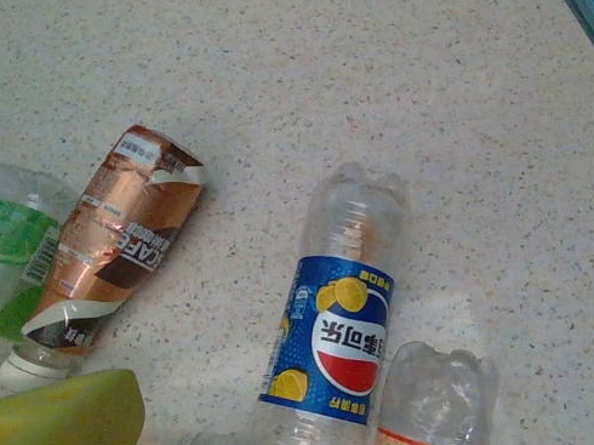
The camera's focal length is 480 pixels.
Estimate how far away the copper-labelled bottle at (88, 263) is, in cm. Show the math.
True span ≈ 4.9 cm
Edge pixels: (58, 245), (134, 291)
Span in the image = √((134 − 58)² + (291 − 245)²) = 89 px
Distance = focal length × true span ÷ span in the image = 480 × 4.9 ÷ 89 = 26.4 cm
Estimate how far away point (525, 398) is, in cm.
27.1
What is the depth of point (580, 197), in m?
0.326
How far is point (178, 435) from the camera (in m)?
0.269
